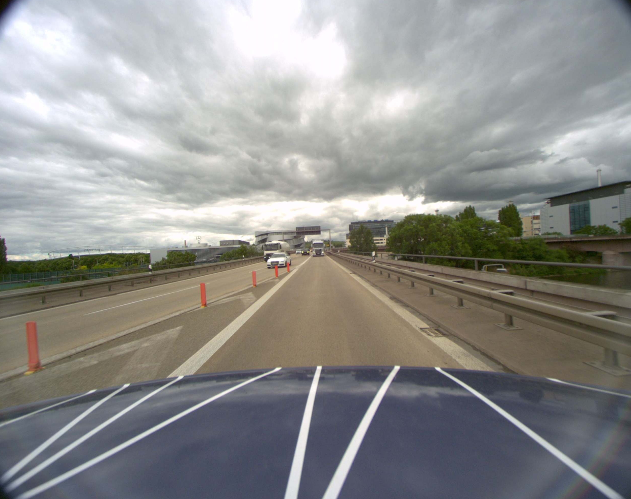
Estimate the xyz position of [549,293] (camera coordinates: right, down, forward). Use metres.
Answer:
(4.09, 0.76, 3.94)

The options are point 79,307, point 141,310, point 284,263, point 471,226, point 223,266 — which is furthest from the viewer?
point 471,226

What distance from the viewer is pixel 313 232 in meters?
73.8

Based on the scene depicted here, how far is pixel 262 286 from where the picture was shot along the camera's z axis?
10943mm

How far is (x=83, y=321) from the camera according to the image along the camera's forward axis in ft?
22.9

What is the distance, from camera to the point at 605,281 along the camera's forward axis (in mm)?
3115

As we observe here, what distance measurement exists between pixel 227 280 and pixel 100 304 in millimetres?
6246

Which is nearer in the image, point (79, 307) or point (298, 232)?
point (79, 307)

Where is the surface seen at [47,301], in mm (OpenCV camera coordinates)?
(-12238, 2387, 10786)

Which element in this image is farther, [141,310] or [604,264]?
[604,264]

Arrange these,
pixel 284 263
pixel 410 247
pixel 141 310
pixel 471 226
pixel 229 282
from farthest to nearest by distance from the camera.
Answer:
1. pixel 471 226
2. pixel 410 247
3. pixel 284 263
4. pixel 229 282
5. pixel 141 310

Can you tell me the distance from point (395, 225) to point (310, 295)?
76.7m

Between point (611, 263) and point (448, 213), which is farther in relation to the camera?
point (611, 263)

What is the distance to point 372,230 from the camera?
7015 cm

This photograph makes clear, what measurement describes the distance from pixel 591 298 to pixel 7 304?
16.5 meters

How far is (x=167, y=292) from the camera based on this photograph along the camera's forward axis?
11.9 meters

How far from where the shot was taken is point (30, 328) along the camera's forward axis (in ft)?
22.0

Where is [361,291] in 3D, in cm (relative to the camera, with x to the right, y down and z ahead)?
(181, 161, 888)

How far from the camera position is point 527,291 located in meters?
4.29

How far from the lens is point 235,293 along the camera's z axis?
943 centimetres

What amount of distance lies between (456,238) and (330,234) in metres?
39.9

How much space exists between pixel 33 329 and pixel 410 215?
261 feet

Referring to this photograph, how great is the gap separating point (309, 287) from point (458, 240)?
71.9m
